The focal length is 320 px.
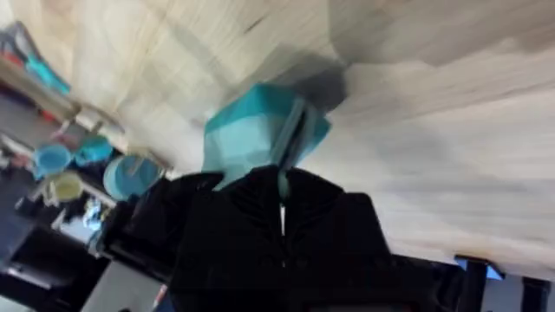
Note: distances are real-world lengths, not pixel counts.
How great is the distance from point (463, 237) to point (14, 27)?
27.51 inches

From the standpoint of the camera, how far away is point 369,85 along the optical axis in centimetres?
24.9

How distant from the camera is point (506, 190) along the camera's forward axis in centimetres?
28.2

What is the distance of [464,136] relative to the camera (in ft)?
0.821

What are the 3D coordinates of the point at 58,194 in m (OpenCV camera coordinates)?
(-0.464, 0.090, 0.659)

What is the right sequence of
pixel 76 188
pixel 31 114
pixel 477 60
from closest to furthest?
pixel 477 60
pixel 76 188
pixel 31 114

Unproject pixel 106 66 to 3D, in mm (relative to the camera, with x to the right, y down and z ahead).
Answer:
(-245, -119, 443)

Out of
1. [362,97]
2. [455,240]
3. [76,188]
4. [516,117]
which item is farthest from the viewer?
[76,188]

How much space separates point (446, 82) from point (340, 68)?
0.248 ft

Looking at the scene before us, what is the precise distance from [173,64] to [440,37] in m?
0.275

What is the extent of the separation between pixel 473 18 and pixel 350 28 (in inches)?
2.80

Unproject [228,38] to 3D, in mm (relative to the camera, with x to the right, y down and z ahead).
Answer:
(-46, -99, 277)

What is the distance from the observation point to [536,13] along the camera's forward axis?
0.157 metres

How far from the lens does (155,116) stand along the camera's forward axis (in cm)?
52.8

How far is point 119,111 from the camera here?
59.2cm

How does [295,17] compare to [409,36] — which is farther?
[295,17]

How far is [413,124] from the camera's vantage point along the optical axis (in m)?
0.265

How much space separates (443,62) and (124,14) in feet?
0.974

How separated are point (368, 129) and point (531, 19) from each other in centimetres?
15.2

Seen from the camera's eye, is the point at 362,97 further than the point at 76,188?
No

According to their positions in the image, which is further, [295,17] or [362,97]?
[362,97]

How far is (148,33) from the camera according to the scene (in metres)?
0.327

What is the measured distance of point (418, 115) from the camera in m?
0.253
